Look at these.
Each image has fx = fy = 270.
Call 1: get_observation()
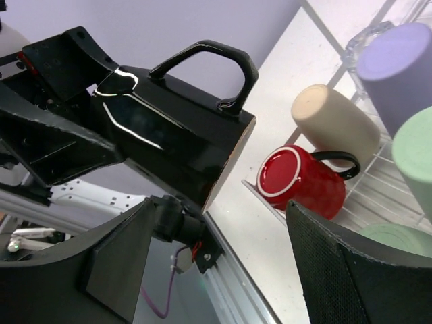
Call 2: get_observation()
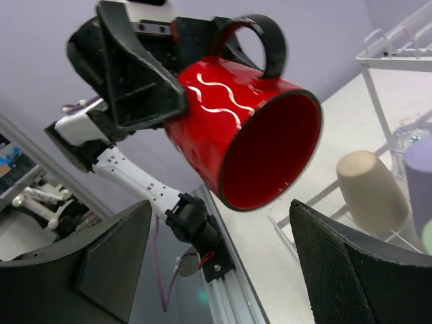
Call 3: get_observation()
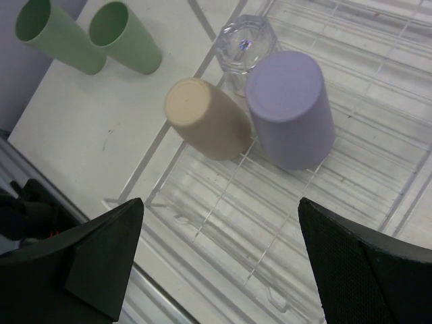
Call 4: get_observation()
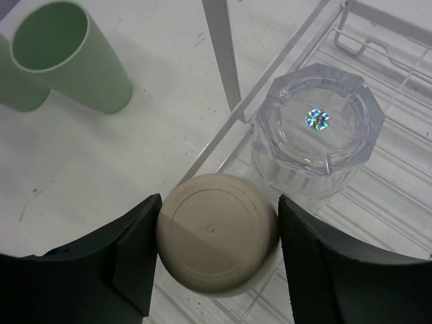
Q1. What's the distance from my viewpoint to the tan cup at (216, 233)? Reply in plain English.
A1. It's roughly 116 mm from the lens.

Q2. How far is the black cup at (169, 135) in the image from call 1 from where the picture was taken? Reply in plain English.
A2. Maybe 159 mm.

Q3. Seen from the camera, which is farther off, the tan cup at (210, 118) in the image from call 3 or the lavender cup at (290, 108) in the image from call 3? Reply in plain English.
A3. The tan cup is the more distant one.

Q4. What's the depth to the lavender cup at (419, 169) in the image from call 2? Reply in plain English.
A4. Depth: 265 mm.

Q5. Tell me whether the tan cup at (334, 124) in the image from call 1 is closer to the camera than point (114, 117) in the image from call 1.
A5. nope

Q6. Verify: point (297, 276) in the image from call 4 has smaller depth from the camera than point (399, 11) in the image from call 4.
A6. yep

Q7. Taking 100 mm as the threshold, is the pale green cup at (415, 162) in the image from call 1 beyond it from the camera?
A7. yep

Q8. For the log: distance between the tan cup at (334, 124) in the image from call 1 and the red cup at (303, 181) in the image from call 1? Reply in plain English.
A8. Around 75 mm, point to point.

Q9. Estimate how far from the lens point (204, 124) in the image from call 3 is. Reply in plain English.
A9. 259 mm, roughly.

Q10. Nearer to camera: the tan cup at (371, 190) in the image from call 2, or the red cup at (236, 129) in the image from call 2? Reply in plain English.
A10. That would be the red cup.

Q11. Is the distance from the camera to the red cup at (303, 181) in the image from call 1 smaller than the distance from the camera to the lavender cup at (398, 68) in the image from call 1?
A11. nope

